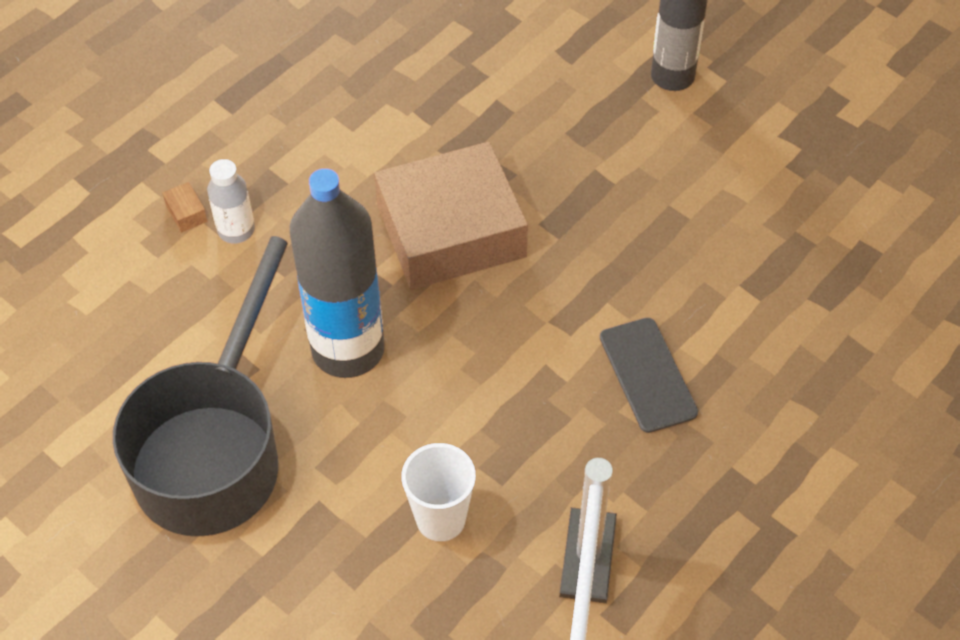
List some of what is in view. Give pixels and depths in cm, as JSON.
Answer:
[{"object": "bottle", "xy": [338, 279], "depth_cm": 161.9}, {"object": "cup", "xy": [439, 485], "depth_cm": 166.9}]

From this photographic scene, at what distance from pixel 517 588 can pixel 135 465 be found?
0.454 metres

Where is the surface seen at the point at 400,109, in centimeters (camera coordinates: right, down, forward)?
(-10.6, -27.9, 201.7)

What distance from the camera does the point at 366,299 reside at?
167.4 cm

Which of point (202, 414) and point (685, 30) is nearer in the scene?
point (202, 414)

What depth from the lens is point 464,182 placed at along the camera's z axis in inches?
73.26

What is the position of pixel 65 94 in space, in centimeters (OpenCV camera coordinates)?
(-55.5, -30.2, 203.6)

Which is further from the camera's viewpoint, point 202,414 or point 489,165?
point 489,165

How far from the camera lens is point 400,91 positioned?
80.12 inches

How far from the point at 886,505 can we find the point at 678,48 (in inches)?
25.71

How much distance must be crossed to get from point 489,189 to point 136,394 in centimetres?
49.4

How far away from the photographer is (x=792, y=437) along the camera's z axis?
5.688ft

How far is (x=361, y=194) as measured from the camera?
1936 millimetres

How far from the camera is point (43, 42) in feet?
6.857

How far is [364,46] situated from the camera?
2082 millimetres

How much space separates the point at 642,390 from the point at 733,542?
0.210 metres

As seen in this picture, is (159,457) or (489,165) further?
(489,165)

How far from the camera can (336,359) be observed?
68.87 inches
